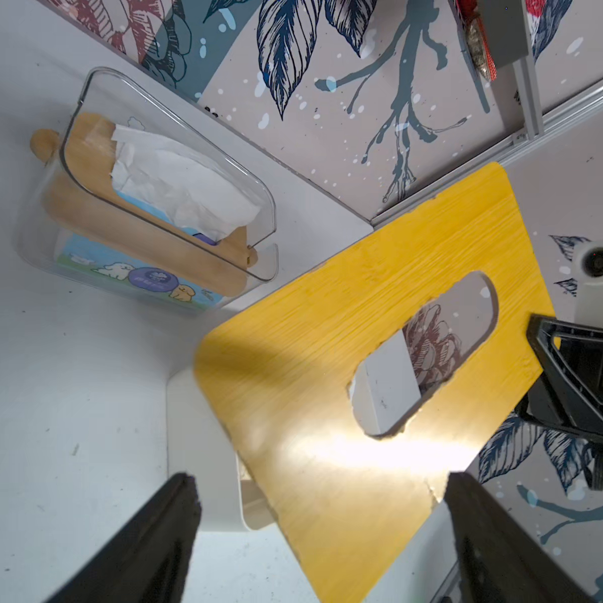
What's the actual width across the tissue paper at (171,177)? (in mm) Approx. 56 millimetres.
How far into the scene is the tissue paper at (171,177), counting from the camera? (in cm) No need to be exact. Approx. 27 centimetres.
